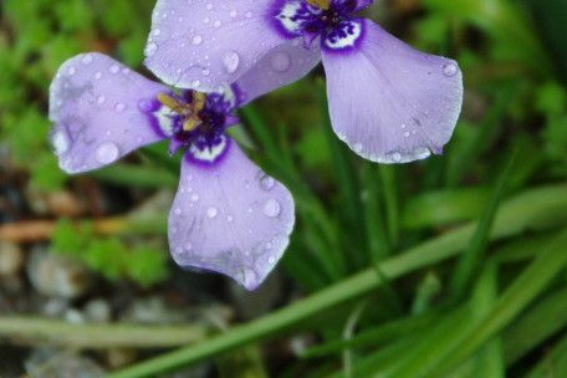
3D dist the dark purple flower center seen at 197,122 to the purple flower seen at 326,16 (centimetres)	2.8
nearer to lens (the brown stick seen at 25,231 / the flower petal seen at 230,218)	flower petal
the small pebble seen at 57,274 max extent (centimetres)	1.5
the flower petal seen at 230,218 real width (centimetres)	2.0
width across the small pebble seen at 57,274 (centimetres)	0.9
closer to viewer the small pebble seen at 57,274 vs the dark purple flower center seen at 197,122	dark purple flower center
